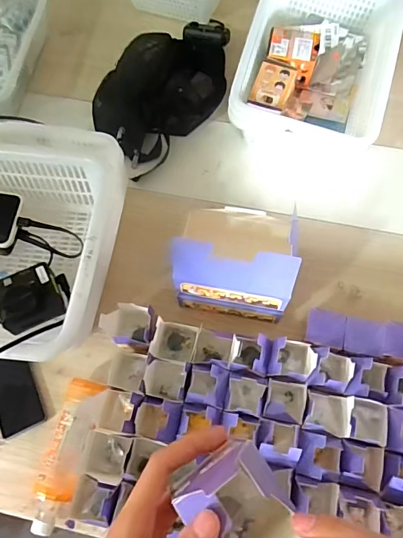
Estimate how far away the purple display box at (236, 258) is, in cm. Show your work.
Edges: (170, 259), (302, 259)
Actual size ≈ 21.1 cm
Size in the image = 302 - 170 = 132 px
Focal length ≈ 420 px
Distance = focal length × actual size / size in the image = 420 × 21.1 / 132 = 67.1 cm
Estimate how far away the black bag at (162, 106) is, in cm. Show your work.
Edges: (110, 136), (224, 24)
Actual size ≈ 34.0 cm
Size in the image = √((224 - 110)² + (136 - 24)²) = 160 px
Distance = focal length × actual size / size in the image = 420 × 34.0 / 160 = 89.2 cm
